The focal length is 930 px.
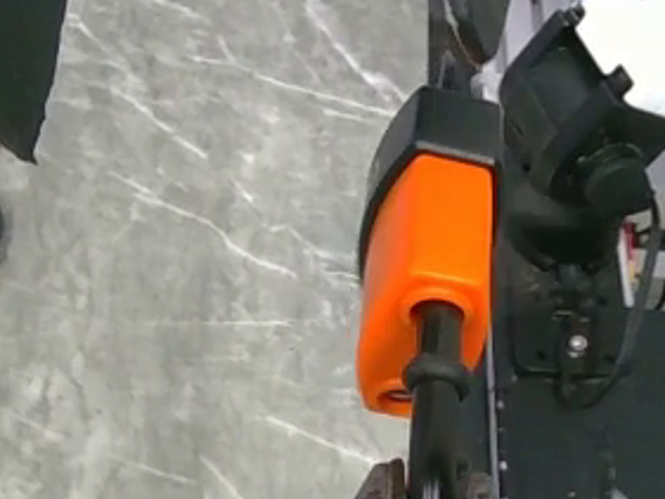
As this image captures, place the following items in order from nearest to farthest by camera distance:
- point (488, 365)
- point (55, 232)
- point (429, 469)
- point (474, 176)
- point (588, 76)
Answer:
point (429, 469) < point (474, 176) < point (588, 76) < point (488, 365) < point (55, 232)

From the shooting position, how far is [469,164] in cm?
15.4

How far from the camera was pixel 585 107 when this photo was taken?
445mm

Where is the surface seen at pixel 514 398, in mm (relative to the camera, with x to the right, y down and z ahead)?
(102, 83, 508)

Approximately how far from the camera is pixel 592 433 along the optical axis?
0.49 m

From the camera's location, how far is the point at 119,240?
0.57 metres

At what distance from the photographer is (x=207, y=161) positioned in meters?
0.60

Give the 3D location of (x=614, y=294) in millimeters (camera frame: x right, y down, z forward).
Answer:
(168, 26, 540)

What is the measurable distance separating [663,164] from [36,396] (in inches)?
16.41

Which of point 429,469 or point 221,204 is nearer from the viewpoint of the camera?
point 429,469

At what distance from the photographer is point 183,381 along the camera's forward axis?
513mm

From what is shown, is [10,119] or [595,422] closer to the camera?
[10,119]

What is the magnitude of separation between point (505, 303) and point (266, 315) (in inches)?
5.41

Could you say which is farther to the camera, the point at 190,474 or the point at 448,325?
the point at 190,474

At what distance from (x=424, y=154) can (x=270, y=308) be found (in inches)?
15.50

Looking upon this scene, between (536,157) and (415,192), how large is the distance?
0.34m

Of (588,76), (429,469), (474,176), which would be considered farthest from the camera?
(588,76)

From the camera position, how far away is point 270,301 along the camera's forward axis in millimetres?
545

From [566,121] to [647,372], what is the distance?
163 millimetres

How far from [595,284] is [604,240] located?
0.096 ft

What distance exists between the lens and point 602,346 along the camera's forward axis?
1.701ft

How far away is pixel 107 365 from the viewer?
518mm

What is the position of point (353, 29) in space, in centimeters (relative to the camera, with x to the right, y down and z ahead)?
(1.8, -15.3, 68.3)
